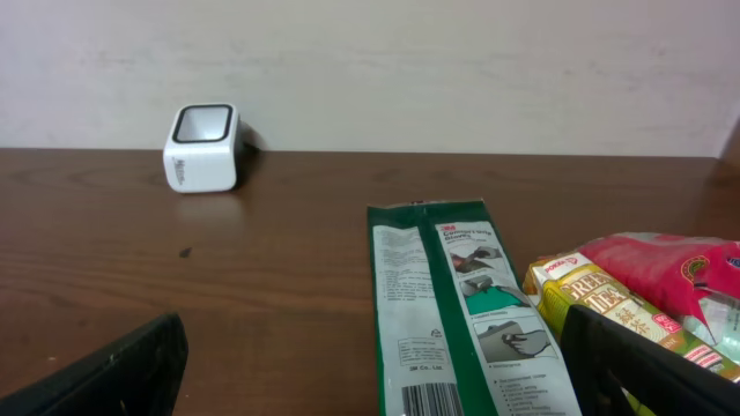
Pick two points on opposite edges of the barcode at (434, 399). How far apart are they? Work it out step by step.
Physical span ≈ 3.5 cm
Edge pixels: (402, 399), (458, 399)
Apparent span = 458 - 402 = 56 px
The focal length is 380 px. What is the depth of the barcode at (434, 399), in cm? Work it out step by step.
Depth = focal length * physical span / apparent span = 380 * 3.5 / 56 = 23.8 cm
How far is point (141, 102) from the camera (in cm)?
58.9
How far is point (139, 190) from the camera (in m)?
0.510
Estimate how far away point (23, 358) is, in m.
0.282
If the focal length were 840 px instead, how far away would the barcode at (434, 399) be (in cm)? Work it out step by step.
Depth = focal length * physical span / apparent span = 840 * 3.5 / 56 = 52.5 cm
